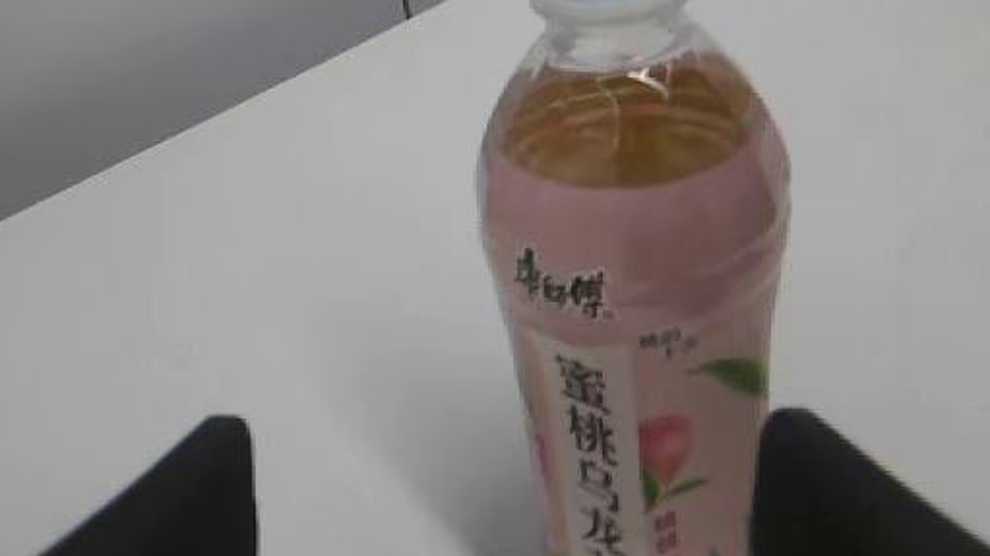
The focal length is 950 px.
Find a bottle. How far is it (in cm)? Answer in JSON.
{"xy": [634, 159], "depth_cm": 16.9}
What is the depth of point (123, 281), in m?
0.454
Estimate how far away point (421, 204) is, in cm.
46.4
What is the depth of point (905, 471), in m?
0.305
